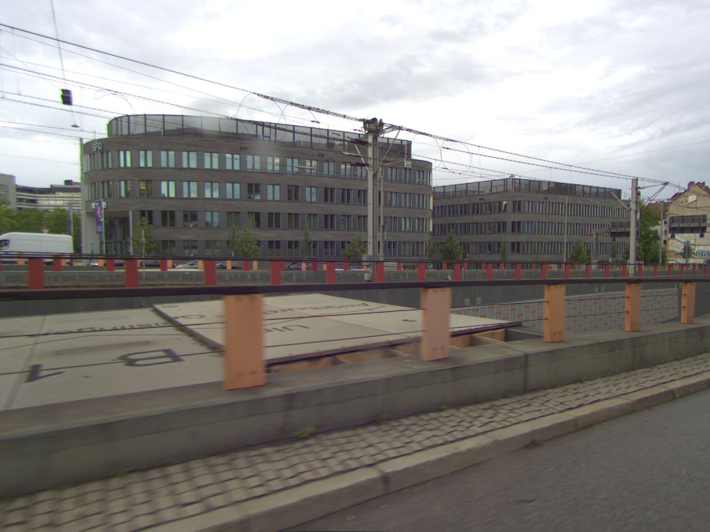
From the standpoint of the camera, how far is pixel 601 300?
79.8 ft

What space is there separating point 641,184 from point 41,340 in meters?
39.8

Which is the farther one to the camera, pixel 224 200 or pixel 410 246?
pixel 410 246

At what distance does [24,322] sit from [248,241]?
1856 inches

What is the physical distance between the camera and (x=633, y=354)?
631 cm

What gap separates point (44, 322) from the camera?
24.7 feet

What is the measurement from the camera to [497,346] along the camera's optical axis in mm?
4746

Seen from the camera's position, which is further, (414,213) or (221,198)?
(414,213)

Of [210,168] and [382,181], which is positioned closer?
[210,168]

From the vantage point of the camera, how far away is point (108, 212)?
61002mm

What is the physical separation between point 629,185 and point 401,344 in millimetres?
36485

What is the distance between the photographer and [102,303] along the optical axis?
9764 mm

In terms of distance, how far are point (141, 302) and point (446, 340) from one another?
27.1ft

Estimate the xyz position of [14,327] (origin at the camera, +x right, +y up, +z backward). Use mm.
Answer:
(-5704, -992, -7106)

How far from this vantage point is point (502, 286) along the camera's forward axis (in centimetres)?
1933

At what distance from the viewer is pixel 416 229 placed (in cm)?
7031

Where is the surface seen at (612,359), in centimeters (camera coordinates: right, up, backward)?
(342, -120, -596)

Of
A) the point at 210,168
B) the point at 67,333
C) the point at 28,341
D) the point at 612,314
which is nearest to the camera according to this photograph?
the point at 28,341

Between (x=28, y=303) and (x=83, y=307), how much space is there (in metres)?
1.46

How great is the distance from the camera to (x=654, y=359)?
6.54m

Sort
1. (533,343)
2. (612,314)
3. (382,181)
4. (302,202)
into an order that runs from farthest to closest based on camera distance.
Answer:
(382,181)
(302,202)
(612,314)
(533,343)

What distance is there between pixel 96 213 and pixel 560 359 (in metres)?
59.3

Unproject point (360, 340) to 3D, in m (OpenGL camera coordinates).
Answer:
(0.07, -0.90, -5.43)
